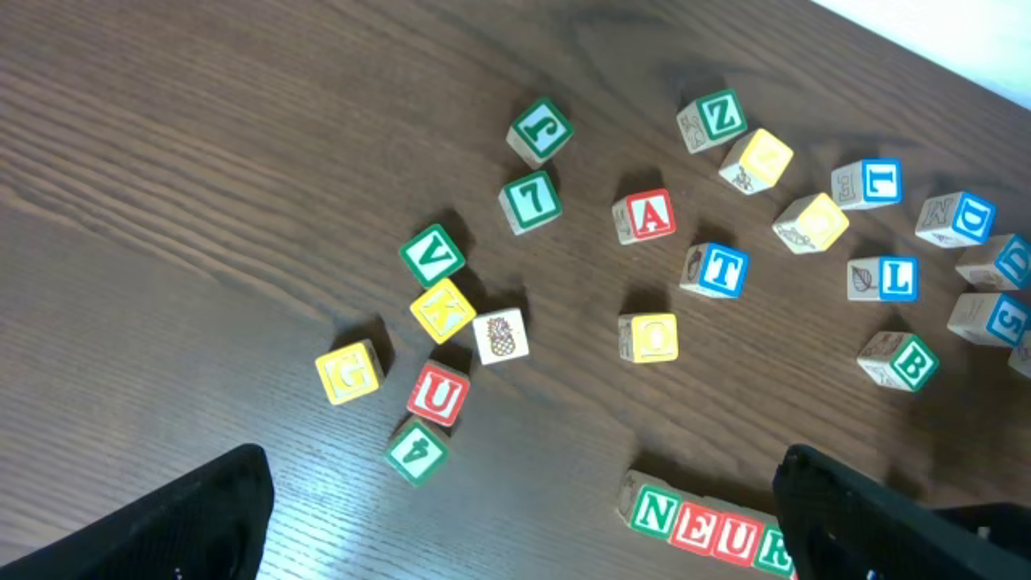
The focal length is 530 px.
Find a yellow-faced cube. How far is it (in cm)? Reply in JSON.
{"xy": [442, 308], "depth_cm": 32.0}
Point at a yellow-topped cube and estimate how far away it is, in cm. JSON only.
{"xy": [761, 155], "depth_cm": 35.0}
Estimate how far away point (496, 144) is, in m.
0.358
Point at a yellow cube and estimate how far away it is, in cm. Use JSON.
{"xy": [348, 368], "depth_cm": 31.2}
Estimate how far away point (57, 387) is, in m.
0.319
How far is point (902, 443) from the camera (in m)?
0.393
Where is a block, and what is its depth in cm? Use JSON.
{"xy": [957, 215], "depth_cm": 36.7}
